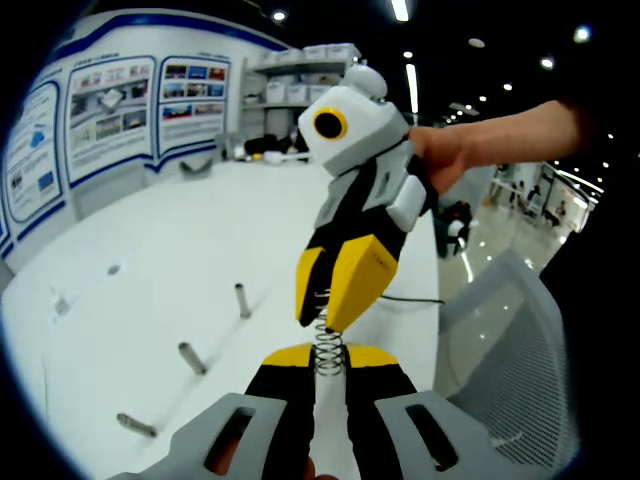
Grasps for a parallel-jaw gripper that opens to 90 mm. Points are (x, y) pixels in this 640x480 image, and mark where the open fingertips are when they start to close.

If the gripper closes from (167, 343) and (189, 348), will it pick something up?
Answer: No

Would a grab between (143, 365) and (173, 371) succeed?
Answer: No

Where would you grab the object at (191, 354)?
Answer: [[176, 357], [211, 362]]

